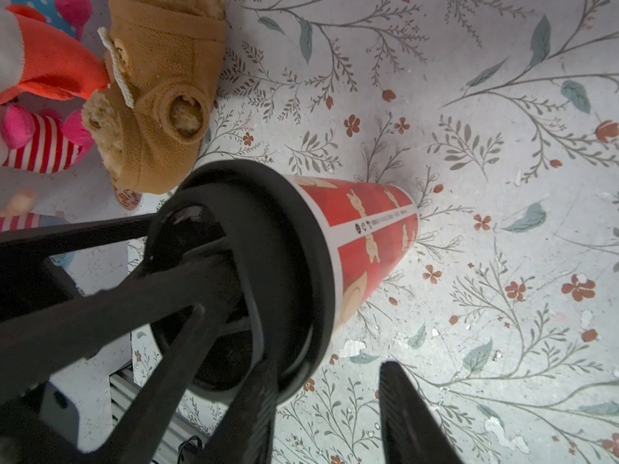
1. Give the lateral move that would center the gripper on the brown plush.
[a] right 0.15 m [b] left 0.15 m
[b] left 0.15 m
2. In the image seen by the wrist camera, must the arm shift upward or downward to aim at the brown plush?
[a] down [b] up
[b] up
